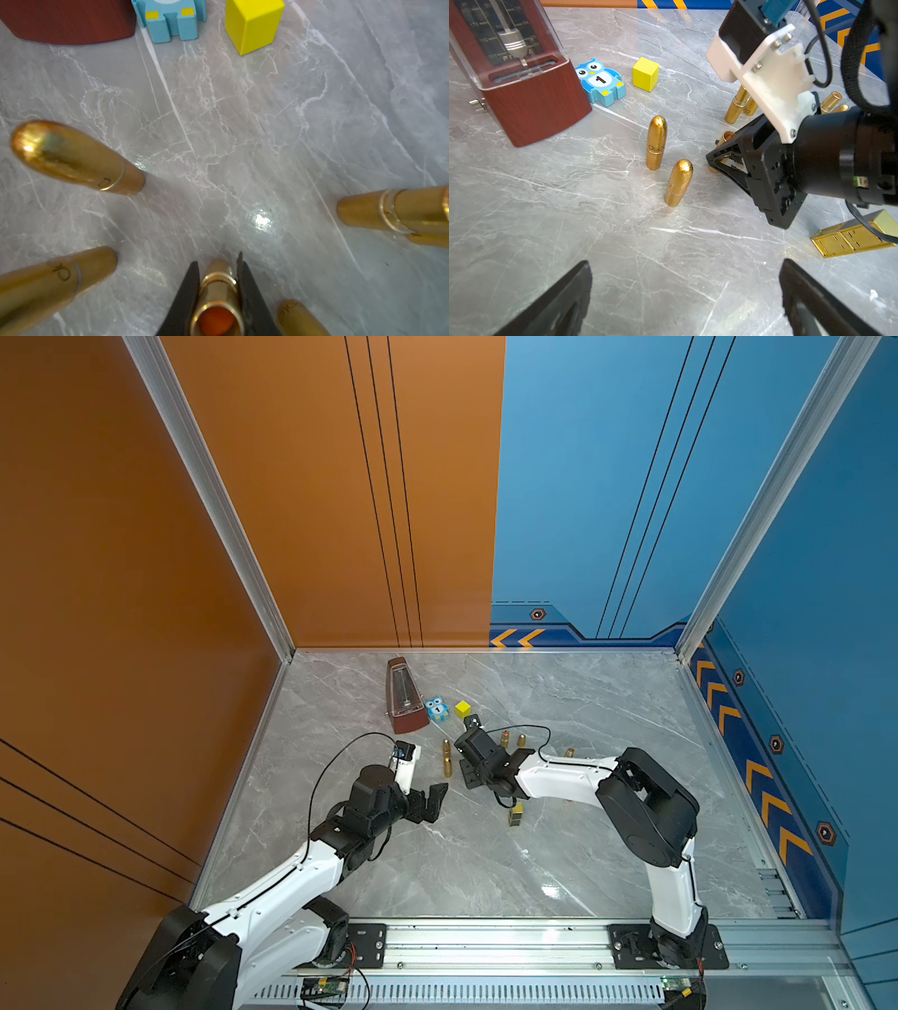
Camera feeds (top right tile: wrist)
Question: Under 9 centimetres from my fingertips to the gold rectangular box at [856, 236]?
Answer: No

